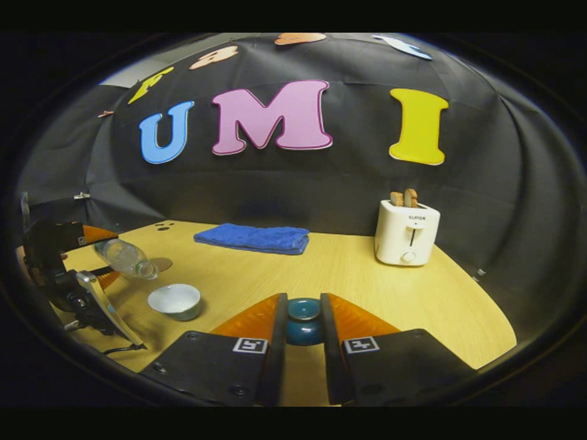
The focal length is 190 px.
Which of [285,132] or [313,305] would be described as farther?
[285,132]

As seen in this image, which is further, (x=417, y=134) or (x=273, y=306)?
(x=417, y=134)

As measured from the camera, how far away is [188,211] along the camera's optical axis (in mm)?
733

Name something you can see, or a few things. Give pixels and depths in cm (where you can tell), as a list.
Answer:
- teacup (174,300): 22.7 cm
- folded blue towel (254,238): 55.0 cm
- white toaster (406,232): 35.5 cm
- table (350,275): 35.9 cm
- round coaster (162,264): 37.4 cm
- bottle (125,258)

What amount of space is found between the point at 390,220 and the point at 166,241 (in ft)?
2.32

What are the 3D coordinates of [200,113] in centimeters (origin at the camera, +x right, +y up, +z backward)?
(-34.5, 45.5, -48.2)

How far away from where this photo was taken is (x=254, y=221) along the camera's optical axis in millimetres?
678

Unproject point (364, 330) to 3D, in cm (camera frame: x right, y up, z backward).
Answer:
(3.8, -6.7, -7.6)

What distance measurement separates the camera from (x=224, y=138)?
52.6 cm

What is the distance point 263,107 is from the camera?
450 millimetres

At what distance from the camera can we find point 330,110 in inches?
16.63

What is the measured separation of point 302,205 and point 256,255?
246 mm

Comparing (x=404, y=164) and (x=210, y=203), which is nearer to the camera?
(x=404, y=164)

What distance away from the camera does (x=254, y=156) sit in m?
0.55

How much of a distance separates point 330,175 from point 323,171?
0.03m

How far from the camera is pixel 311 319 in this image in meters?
0.11

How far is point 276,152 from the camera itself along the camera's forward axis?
529mm

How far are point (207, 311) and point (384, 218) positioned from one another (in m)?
0.44
